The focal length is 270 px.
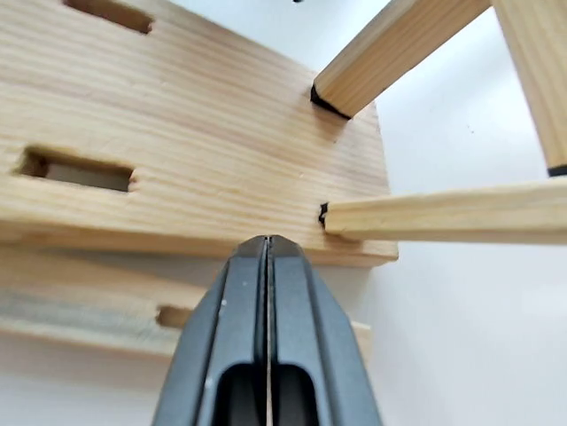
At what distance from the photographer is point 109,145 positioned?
0.367 feet

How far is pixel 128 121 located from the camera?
11.8cm

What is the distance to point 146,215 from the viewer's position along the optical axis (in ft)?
0.362

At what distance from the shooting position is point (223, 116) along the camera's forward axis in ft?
0.468

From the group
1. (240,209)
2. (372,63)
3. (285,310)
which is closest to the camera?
(285,310)

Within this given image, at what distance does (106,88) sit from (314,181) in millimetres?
112

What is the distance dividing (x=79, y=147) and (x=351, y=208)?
0.407 ft

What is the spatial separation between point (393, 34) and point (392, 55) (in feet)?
0.038

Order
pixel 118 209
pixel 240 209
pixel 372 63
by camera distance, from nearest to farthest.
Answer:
pixel 118 209 → pixel 240 209 → pixel 372 63

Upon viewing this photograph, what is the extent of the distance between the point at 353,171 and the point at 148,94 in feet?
0.412

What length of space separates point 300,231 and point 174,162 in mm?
71

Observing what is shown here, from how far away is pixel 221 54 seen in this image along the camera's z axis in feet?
0.503

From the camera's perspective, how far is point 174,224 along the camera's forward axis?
11.4cm

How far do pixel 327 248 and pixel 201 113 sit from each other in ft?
0.320

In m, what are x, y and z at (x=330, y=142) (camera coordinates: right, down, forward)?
(0.037, -0.057, 0.178)

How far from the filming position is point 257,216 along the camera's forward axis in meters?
0.135

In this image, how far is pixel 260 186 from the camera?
142 millimetres

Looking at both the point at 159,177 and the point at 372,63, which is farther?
the point at 372,63

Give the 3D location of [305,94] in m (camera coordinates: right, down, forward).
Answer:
(0.020, -0.089, 0.178)

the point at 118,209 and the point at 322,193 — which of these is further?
the point at 322,193

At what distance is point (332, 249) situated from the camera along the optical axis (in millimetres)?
154

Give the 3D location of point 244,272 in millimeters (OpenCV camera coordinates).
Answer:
(-8, 12, 72)
